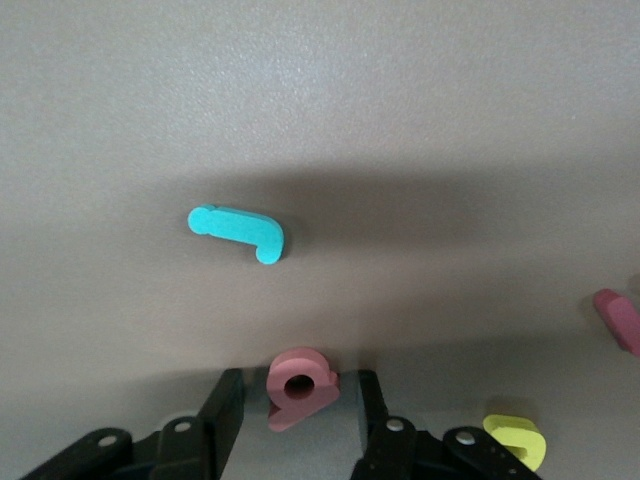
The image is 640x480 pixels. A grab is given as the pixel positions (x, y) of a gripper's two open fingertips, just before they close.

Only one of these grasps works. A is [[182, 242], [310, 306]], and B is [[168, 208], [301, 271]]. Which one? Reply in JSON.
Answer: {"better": "B", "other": "slips"}

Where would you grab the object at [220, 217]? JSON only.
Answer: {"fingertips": [[140, 177], [340, 272]]}

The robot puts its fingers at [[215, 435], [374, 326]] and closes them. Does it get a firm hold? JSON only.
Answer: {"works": true}

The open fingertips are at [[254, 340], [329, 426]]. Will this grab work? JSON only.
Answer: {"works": true}

